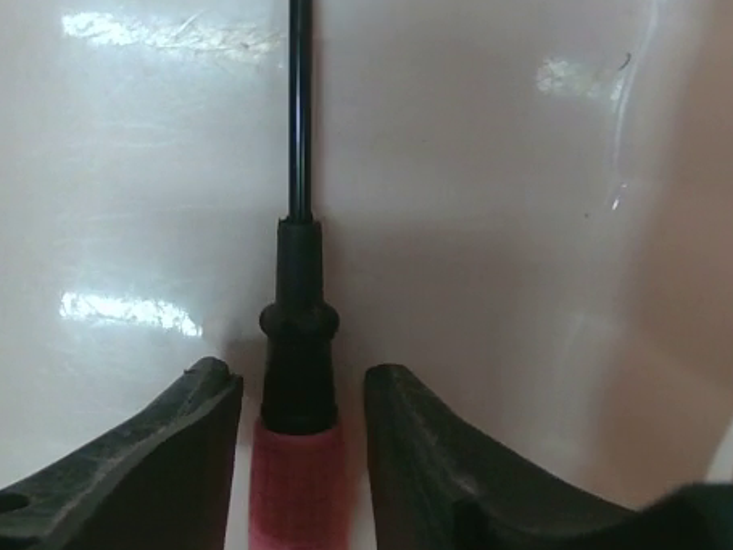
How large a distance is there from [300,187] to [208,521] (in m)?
0.06

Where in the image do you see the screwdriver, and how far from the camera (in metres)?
(297, 529), 0.140 metres

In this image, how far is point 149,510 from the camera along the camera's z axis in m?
0.07

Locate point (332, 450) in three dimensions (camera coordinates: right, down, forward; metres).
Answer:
(-0.007, 0.036, 0.141)

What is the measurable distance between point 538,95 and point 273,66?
5.0 cm

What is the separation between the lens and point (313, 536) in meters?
0.14

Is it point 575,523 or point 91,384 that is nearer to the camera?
point 575,523

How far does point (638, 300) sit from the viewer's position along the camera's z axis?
5.74 inches

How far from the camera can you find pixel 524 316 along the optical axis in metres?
0.15

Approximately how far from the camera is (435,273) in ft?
0.47

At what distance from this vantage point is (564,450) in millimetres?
154

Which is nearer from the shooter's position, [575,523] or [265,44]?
[575,523]

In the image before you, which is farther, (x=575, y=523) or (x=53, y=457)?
(x=53, y=457)

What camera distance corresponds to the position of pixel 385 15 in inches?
5.07

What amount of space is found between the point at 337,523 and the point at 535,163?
8.2 centimetres

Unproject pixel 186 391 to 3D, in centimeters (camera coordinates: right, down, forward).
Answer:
(-3.1, 2.0, 11.6)

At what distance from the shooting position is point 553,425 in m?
0.15

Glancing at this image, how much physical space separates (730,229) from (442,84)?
6.6 centimetres
